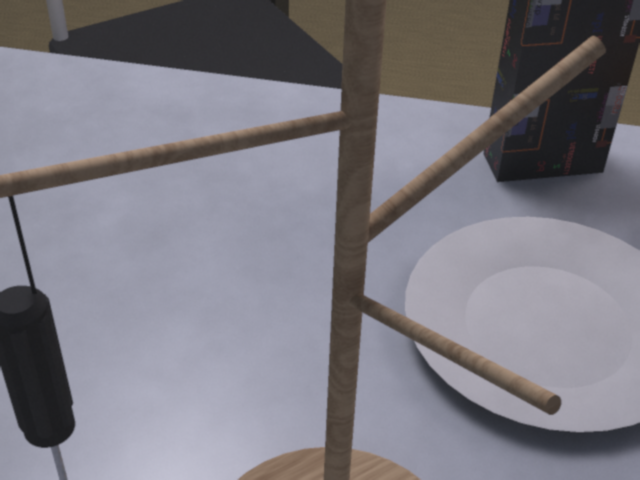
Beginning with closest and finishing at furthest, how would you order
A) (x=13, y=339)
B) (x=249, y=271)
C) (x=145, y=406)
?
1. (x=13, y=339)
2. (x=145, y=406)
3. (x=249, y=271)

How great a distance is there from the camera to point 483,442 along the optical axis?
0.617 metres

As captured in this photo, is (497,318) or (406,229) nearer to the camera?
(497,318)

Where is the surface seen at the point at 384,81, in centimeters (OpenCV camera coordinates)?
(16.9, -41.6, 255.6)

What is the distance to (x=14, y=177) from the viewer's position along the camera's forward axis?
27.7cm

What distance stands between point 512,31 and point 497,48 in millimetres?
2015

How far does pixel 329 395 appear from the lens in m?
0.439

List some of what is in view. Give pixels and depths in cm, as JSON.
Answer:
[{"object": "plate", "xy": [537, 317], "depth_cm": 69.4}]

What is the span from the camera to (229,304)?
0.701 meters

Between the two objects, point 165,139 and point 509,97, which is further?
point 165,139

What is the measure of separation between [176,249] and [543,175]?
31.2 cm

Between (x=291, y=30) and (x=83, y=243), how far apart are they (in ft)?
3.853

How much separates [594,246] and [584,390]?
0.138 metres

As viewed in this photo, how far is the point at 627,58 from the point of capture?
2.455ft

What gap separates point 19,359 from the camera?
0.310m

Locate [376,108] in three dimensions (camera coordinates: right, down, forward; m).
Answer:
(0.019, -0.045, 0.334)

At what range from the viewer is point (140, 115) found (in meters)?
0.872

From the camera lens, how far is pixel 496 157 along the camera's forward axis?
0.807m
